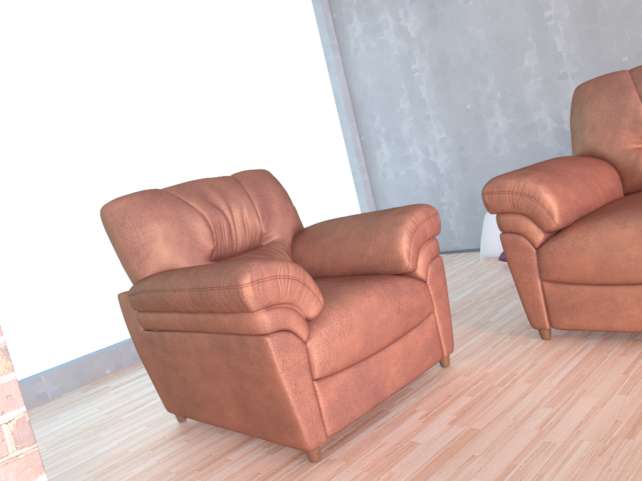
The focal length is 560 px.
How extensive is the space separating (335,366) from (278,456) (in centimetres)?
34

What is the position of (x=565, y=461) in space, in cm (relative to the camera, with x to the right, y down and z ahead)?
(59, 53, 134)

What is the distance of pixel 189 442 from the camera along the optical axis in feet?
6.50

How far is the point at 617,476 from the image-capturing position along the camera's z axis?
1.24m

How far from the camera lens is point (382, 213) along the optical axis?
212 centimetres

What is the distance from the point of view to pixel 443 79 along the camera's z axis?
410 centimetres

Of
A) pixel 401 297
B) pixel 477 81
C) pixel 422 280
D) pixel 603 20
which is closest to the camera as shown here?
pixel 401 297

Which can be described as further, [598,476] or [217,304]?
[217,304]

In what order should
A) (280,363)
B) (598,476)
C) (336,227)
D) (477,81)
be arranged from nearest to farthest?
(598,476) → (280,363) → (336,227) → (477,81)

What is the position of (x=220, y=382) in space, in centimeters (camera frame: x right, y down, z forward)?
(-32, 46, 177)

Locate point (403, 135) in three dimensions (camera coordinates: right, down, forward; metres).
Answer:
(0.66, -0.84, 4.47)

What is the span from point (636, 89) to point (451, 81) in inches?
71.2

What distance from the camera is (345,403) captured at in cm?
168

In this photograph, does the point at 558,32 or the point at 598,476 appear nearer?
the point at 598,476

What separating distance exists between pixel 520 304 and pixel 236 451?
60.8 inches

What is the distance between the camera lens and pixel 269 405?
162 cm

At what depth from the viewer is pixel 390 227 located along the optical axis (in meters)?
2.00

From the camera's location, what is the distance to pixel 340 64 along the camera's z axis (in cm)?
473

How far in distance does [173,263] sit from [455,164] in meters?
2.74

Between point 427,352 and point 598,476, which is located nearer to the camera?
point 598,476

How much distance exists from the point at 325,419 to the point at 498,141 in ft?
9.40

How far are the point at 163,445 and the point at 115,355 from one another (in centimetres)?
138

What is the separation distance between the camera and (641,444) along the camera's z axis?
1.33 metres
